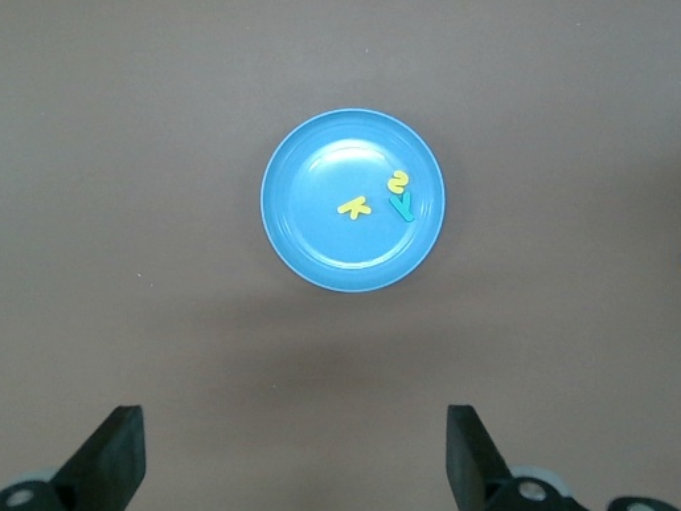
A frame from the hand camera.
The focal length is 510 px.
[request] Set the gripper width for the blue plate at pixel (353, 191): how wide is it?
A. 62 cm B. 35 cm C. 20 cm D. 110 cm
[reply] C
